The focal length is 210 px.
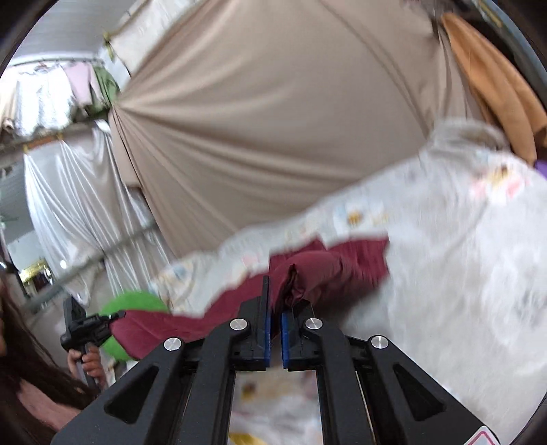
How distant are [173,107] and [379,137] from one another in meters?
0.889

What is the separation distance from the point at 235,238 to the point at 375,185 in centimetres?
70.8

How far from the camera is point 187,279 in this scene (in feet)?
3.275

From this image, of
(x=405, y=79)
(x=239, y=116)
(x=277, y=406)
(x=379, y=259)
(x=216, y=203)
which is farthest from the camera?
(x=216, y=203)

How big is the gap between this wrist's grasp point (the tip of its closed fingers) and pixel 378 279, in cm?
31.3

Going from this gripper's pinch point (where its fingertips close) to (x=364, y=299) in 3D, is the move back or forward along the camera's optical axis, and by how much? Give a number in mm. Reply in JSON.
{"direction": "forward", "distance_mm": 221}

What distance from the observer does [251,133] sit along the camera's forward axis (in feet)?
2.481

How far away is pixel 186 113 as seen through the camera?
30.06 inches

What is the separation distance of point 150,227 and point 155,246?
0.114 m

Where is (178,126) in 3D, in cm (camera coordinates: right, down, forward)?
(-43.3, -46.1, 80.7)

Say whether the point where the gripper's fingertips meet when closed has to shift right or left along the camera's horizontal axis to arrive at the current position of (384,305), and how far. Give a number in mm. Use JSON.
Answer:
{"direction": "right", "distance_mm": 190}

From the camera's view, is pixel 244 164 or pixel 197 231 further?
pixel 197 231

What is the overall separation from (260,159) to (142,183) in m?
0.723

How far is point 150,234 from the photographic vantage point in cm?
104.7

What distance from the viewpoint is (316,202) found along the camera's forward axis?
34.47 inches

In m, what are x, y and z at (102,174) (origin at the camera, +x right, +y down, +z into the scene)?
(-0.978, -0.307, 0.874)

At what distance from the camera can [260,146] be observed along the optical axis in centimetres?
78.2

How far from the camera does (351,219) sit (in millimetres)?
645

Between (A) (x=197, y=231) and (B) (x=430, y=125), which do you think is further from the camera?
(A) (x=197, y=231)

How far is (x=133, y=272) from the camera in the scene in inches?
34.17

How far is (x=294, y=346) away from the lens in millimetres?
70

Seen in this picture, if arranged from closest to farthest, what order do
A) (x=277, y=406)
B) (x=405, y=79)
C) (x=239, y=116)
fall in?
(x=277, y=406) < (x=405, y=79) < (x=239, y=116)

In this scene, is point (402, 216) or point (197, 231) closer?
point (402, 216)

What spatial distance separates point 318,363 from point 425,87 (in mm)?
850

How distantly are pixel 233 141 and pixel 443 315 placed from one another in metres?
0.862

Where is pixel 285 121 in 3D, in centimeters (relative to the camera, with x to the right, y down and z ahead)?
(4.1, -39.8, 70.9)

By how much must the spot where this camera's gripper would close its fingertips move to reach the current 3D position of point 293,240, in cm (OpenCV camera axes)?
(7.0, 1.0, 65.5)
